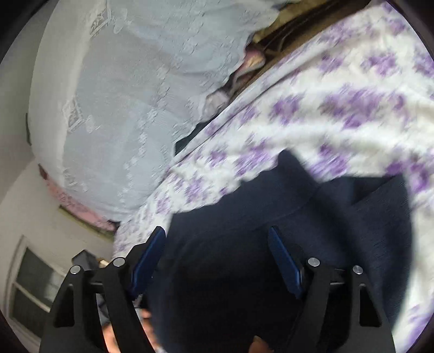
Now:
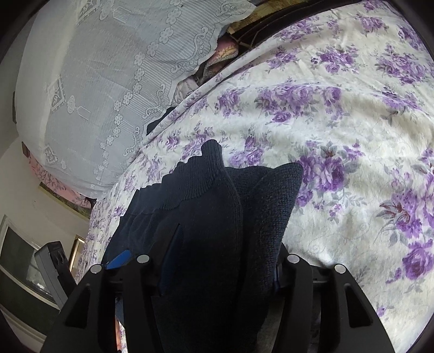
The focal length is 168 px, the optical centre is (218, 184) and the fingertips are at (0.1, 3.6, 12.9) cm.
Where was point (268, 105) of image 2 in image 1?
[335, 110]
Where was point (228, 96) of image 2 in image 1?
[285, 103]
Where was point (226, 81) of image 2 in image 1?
[275, 88]
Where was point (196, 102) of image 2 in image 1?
[240, 113]
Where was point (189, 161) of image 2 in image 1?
[261, 176]
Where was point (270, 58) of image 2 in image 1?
[317, 63]
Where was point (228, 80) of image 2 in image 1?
[277, 87]
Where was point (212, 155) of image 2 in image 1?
[299, 168]
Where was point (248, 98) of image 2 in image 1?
[311, 104]
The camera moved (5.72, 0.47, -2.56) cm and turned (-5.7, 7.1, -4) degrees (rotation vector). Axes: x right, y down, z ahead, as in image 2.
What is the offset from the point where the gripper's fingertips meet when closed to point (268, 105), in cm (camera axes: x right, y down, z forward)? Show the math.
Match in image 1: (335, 110)
Lens distortion: too large to triangulate
Depth ≈ 16.0 cm
Right of the camera ≈ 5.4 cm
Down from the camera ≈ -8.5 cm
From the fingertips = (right, down, depth) − fingertips = (5.4, -8.5, 16.0) − (0.1, 3.6, 12.9) = (5.3, -12.1, 3.1) cm
Is that point where the fingertips would close? no
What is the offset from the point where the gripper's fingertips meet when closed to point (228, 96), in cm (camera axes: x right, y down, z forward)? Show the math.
Match in image 1: (285, 103)
Lens distortion: too large to triangulate
Depth ≈ 21.3 cm
Right of the camera ≈ 1.4 cm
Down from the camera ≈ -12.4 cm
From the fingertips = (right, down, depth) − fingertips = (1.4, -12.4, 21.3) − (0.1, 3.6, 12.9) = (1.3, -16.0, 8.4) cm
Is that point where the fingertips would close? no
